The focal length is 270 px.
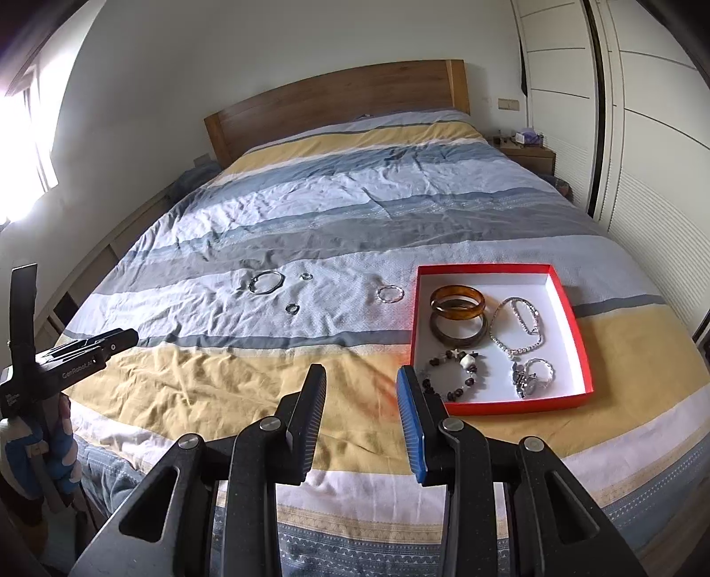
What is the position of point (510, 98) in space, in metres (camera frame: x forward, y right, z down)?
(1.319, 1.059, -1.444)

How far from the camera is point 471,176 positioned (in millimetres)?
731

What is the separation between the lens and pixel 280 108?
146.0 centimetres

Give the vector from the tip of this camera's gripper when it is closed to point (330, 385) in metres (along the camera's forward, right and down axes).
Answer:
(0.180, -0.037, 0.061)

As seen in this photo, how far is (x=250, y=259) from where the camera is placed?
1.825 ft

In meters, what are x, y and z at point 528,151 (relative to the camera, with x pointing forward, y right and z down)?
(1.261, 1.028, -0.926)

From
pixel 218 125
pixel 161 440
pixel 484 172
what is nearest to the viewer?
pixel 161 440

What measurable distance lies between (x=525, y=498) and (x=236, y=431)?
1.039 feet

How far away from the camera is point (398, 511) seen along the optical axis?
7.53 inches

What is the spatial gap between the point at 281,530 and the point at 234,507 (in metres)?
0.226

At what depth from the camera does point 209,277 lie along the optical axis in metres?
0.550

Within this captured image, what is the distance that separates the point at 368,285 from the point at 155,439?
0.408 m

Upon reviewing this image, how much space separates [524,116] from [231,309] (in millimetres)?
2187

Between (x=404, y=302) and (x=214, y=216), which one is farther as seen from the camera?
(x=214, y=216)

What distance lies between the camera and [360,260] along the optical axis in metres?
0.476

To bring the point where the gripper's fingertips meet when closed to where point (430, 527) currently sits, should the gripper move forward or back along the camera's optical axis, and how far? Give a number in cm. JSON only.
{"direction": "forward", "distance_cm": 4.3}

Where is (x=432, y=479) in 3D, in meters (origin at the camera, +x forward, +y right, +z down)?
(0.063, 0.020, 0.049)

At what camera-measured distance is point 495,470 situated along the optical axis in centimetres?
6.1

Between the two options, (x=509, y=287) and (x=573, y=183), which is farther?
(x=573, y=183)

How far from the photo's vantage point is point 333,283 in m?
0.452

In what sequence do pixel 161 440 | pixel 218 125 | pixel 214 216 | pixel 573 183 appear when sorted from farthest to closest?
pixel 218 125 → pixel 573 183 → pixel 214 216 → pixel 161 440

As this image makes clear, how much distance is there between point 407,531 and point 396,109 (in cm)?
193.5

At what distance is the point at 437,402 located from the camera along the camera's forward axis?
3.72 inches

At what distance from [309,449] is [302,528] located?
0.656ft

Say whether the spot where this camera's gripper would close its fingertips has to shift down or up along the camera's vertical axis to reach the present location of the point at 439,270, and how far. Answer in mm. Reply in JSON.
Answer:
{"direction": "up", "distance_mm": 82}

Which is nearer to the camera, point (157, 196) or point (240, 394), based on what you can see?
point (240, 394)

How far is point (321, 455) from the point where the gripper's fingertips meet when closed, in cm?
17.8
